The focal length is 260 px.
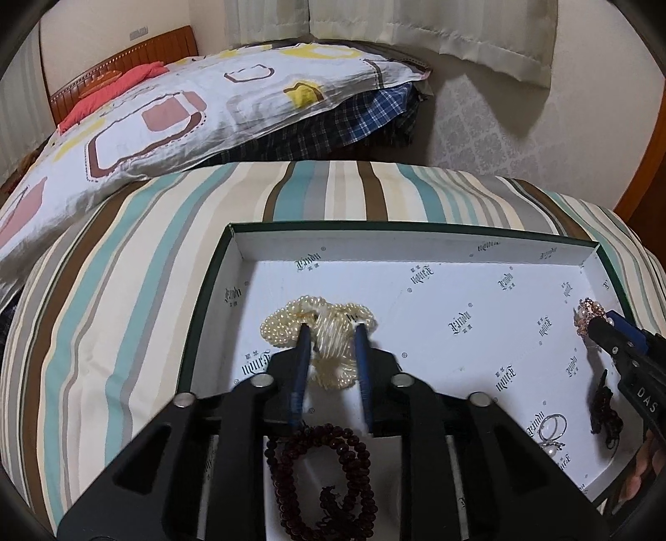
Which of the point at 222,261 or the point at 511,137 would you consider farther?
the point at 511,137

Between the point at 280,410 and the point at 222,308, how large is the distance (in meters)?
0.086

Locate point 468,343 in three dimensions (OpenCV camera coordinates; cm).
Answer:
(8.3, 4.6, 13.7)

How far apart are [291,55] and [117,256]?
2.370 feet

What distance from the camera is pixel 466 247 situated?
161mm

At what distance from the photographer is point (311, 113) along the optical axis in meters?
0.470

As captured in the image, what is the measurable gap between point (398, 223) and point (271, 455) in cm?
14.7

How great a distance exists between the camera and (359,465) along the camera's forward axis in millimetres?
90

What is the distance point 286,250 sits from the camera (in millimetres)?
165

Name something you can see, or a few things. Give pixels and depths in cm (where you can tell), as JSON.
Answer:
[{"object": "box", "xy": [416, 237], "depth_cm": 15.6}, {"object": "pearl bracelet", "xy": [320, 333]}]

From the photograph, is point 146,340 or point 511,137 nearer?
point 146,340

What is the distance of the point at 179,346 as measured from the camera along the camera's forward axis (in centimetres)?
13.4

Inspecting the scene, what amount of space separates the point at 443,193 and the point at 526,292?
11.6cm

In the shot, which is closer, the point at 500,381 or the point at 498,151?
the point at 500,381

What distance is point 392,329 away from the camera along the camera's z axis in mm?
144

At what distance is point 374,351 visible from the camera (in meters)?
0.097

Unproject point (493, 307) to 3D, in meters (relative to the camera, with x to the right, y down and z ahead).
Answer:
(0.110, 0.027, 0.150)

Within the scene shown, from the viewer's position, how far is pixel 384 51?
1.992 feet
